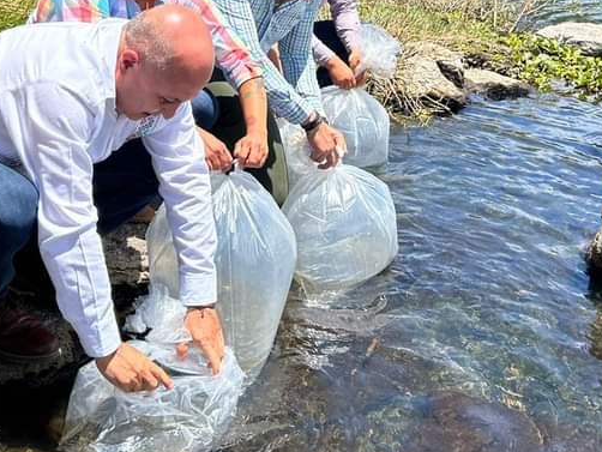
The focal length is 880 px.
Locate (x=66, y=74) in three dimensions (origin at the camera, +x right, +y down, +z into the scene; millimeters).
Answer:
(-679, -438, 2517)

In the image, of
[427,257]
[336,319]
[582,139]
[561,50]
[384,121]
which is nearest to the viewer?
[336,319]

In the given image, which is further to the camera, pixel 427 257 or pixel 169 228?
pixel 427 257

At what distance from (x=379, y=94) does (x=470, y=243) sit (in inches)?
97.3

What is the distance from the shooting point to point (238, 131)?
4.28 metres

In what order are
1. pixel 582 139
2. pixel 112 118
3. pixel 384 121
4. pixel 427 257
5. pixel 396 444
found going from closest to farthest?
pixel 112 118, pixel 396 444, pixel 427 257, pixel 384 121, pixel 582 139

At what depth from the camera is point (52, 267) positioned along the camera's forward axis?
2599mm

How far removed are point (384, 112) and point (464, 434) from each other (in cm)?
281

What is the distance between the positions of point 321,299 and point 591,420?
4.30 feet

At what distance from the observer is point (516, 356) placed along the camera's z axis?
3975mm

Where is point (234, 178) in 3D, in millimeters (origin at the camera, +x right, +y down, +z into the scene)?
(-265, -195, 3499)

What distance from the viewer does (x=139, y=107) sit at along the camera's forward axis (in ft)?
8.43

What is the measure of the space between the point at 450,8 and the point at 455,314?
24.7 ft

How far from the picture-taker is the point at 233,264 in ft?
11.1

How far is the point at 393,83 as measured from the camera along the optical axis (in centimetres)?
726

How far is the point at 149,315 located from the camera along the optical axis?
3514mm

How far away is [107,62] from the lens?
2.56 meters

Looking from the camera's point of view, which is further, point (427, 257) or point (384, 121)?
point (384, 121)

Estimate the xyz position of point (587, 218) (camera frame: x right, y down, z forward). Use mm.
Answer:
(1843, -50, 5626)

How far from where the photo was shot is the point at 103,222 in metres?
3.51

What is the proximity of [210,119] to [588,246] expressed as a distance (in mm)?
2499

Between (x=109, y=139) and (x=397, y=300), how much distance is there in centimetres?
203

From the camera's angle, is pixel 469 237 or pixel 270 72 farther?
pixel 469 237
